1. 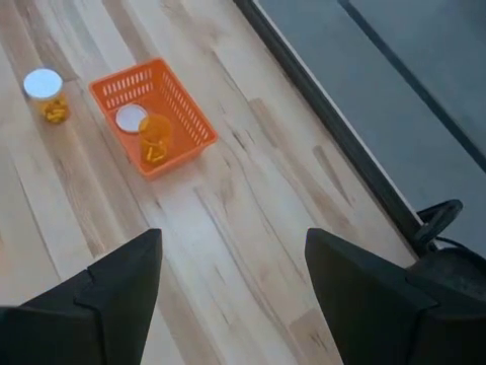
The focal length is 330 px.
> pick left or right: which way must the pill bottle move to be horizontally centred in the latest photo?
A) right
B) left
A)
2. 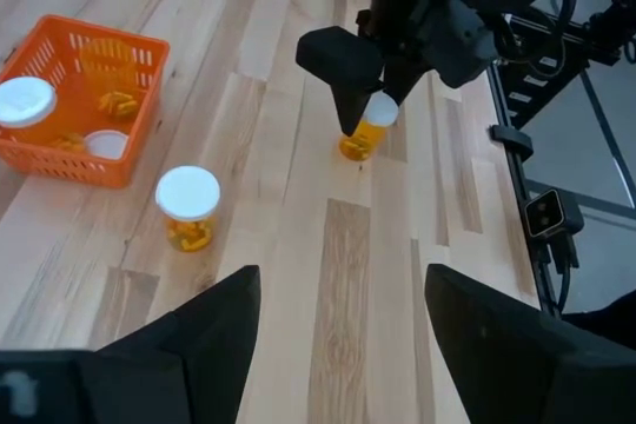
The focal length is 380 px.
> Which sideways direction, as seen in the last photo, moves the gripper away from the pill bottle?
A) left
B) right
B)
